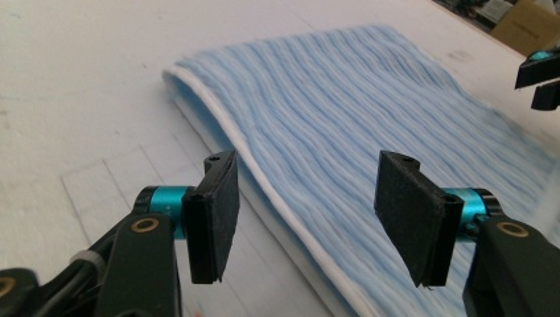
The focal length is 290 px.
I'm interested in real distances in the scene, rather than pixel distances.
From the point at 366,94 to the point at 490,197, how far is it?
0.192 meters

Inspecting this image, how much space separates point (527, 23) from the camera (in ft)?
7.482

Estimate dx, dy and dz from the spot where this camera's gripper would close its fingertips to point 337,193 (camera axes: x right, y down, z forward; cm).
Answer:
(2.5, 1.5, 6.1)

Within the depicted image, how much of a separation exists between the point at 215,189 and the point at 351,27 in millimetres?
301

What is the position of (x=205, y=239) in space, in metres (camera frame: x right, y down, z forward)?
(-0.018, 0.021, 0.072)

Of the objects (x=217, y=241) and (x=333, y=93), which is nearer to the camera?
(x=217, y=241)

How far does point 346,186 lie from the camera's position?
179 millimetres

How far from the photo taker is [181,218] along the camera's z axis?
0.075 m

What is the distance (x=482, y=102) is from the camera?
0.308 m

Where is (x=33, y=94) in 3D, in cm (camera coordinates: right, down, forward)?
(-14.1, -3.6, 16.3)

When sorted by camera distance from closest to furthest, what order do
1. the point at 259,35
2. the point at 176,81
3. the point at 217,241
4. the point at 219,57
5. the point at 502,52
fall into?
the point at 217,241 < the point at 176,81 < the point at 219,57 < the point at 259,35 < the point at 502,52

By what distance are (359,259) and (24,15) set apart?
27.7cm

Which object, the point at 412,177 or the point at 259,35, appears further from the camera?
the point at 259,35

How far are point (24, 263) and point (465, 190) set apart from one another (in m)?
0.159

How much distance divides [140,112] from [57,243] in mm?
85

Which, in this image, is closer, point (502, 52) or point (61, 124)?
point (61, 124)

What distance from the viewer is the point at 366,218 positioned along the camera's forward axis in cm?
16.7

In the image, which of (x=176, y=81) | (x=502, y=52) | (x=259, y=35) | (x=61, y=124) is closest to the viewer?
(x=61, y=124)

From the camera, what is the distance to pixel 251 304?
0.406 feet

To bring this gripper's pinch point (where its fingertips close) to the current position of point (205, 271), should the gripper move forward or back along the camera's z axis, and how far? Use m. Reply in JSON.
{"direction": "back", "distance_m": 0.039}

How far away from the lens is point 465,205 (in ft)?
0.245

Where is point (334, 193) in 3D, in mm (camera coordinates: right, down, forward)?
(34, 22, 173)

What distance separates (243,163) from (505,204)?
19.7 centimetres

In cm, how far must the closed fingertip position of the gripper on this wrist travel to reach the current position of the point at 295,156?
7.1

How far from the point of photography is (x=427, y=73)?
300 millimetres

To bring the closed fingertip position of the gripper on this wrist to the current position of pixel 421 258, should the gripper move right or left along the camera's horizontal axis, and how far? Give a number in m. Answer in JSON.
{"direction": "right", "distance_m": 0.027}

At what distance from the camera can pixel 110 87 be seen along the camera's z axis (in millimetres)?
181
